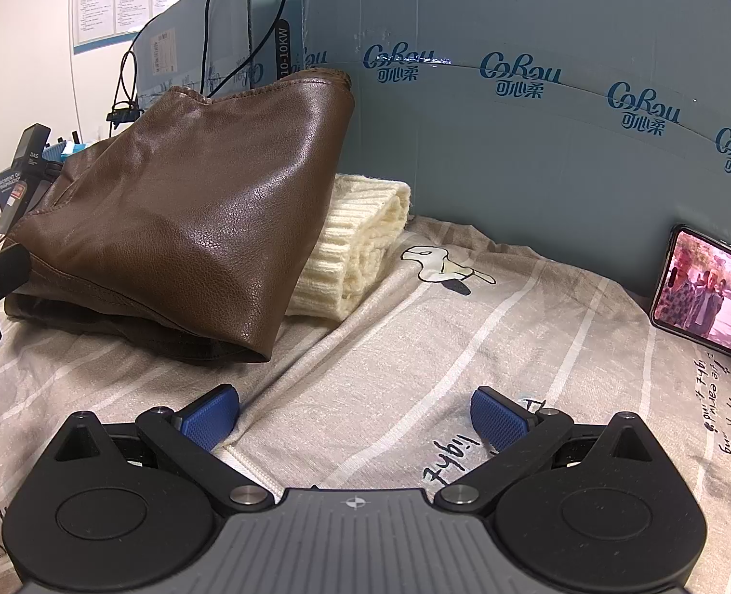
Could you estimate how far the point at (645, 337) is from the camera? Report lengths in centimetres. 17.8 cm or so.
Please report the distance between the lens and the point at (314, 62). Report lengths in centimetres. Roughly 24.6 cm from the viewpoint.
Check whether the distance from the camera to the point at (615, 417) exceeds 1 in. Yes
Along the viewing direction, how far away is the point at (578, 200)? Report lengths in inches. Depth: 8.3 in.
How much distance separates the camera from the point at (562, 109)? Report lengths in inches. Looks like 7.3 in.
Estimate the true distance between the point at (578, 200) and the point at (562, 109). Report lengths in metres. That's roughly 0.064 m.
